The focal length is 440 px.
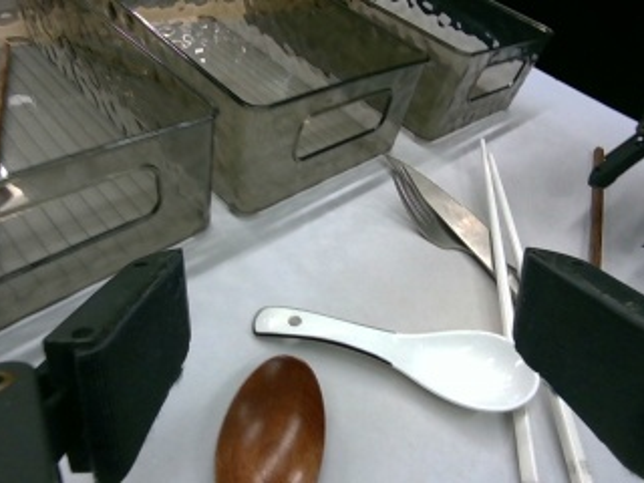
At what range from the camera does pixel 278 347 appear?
0.21 m

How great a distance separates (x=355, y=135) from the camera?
29.0 cm

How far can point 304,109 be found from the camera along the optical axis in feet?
0.76

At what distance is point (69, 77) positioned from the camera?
317 mm

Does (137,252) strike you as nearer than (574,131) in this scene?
Yes

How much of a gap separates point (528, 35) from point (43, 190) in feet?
1.37

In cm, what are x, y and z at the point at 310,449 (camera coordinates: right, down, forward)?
(-0.4, 8.1, 16.8)

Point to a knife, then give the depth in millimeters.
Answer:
[453,216], 293 millimeters

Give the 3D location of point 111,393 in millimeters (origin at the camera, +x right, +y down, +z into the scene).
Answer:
(-31, 23, 64)

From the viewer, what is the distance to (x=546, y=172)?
37.4 centimetres

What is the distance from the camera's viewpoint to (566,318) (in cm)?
8.0

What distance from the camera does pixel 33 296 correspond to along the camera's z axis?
0.611 feet

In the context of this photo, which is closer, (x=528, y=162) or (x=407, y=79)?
(x=407, y=79)

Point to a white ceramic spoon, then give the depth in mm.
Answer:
(415, 357), 208 mm

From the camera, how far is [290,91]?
373 mm

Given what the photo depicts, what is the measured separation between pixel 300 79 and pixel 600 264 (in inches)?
11.03

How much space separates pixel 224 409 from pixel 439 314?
126mm

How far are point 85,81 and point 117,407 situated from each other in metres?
0.30

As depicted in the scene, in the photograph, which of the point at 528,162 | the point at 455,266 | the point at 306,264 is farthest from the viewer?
the point at 528,162
